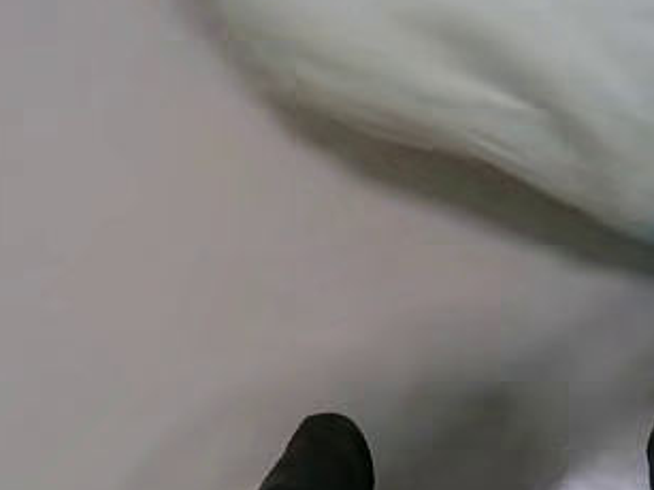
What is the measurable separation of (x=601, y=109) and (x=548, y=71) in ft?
0.046

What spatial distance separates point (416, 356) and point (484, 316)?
2.3cm

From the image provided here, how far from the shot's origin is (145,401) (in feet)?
0.847

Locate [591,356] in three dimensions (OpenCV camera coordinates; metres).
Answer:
(0.080, 0.033, 0.255)

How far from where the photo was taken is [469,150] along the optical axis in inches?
8.91

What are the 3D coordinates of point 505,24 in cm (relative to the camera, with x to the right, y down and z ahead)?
(3.7, -4.6, 18.4)

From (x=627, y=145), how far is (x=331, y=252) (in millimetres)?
98

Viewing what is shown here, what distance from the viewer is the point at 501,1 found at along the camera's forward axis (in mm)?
183

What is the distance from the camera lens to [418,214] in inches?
9.95

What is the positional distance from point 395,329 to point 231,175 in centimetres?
6.7

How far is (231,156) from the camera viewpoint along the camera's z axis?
0.269 m

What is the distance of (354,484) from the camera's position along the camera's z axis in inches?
3.55

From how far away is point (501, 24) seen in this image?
18.4 centimetres

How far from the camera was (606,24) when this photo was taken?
177 mm

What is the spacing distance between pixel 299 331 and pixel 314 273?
1.7 centimetres

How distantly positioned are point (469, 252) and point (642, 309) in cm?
5.6

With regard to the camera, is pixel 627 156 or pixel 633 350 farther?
pixel 633 350

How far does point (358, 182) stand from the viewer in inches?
10.18

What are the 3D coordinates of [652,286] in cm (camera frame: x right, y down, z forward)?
(9.6, 1.2, 24.8)
